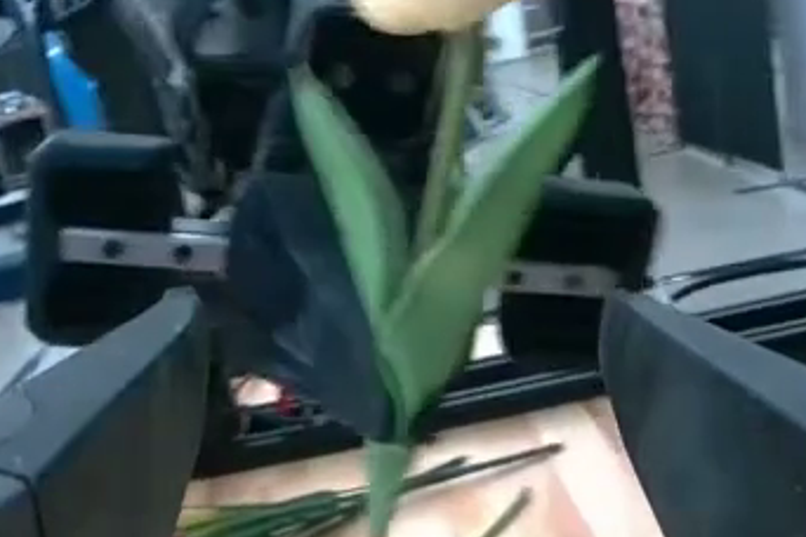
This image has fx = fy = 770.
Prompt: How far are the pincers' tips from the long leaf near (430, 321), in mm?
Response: About 38 millimetres.

